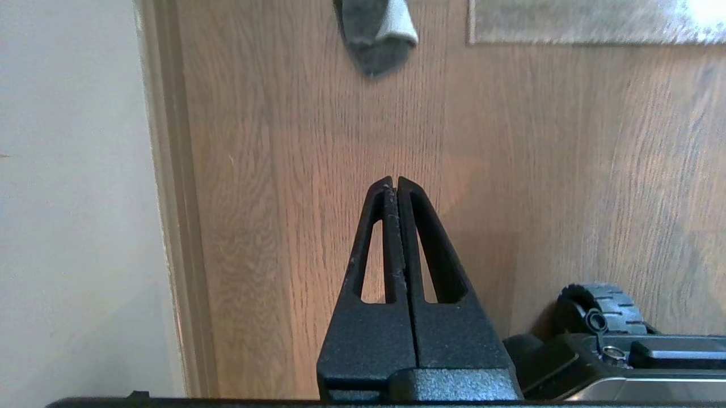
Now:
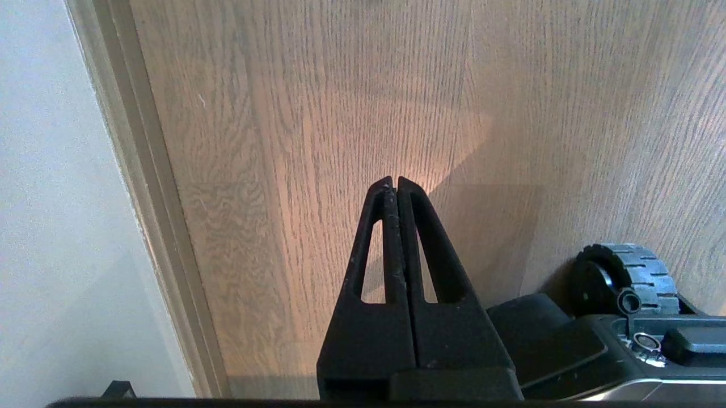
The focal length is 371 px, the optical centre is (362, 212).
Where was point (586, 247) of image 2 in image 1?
[564, 289]
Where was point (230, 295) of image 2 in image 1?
[236, 340]
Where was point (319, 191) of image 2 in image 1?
[324, 238]
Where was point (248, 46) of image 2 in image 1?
[272, 117]
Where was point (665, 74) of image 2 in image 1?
[602, 139]
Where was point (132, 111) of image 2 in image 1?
[176, 164]
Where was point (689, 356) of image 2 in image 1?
[651, 363]
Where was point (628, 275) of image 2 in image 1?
[599, 306]
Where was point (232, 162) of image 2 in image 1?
[251, 211]
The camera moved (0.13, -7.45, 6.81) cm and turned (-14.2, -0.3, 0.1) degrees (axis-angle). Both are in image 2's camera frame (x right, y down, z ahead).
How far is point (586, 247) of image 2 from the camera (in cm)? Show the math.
Same point in image 1: (564, 289)
Lens distortion: small
With the camera's turn undone = (564, 289) rotated by (14.2, 0.3, -0.1) degrees = (563, 196)
Disparity in y = 196 − 247 = -51 px
Pixels from centre = 196 − 212 = -16 px
Depth = (focal length × move down − pixels from centre × move ahead) ÷ disparity = (371 × (-7.45) − (-16) × 6.81) ÷ (-51) = (-2763.95 − (-108.96)) ÷ (-51) = -2654.99 ÷ (-51) = 52.1 cm
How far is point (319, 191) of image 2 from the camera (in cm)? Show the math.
Same point in image 1: (324, 238)
Lens distortion: small
With the camera's turn undone = (324, 238) rotated by (14.2, 0.3, -0.1) degrees = (325, 145)
Disparity in y = 145 − 191 = -46 px
Pixels from centre = 145 − 212 = -67 px
Depth = (focal length × move down − pixels from centre × move ahead) ÷ disparity = (371 × (-7.45) − (-67) × 6.81) ÷ (-46) = (-2763.95 − (-456.27)) ÷ (-46) = -2307.68 ÷ (-46) = 50.2 cm
